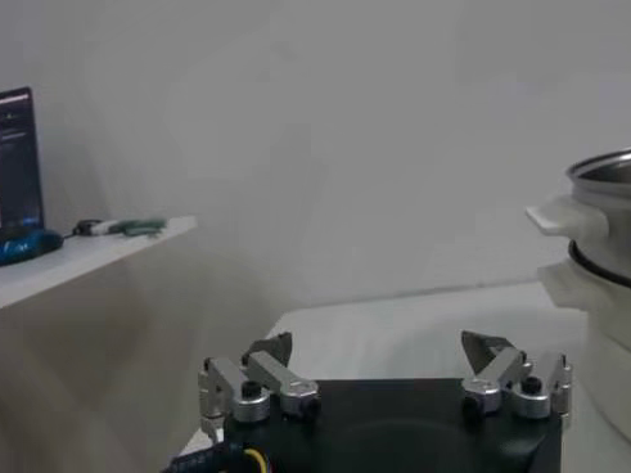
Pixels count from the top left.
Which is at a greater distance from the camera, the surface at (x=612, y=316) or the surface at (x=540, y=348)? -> The surface at (x=540, y=348) is deeper.
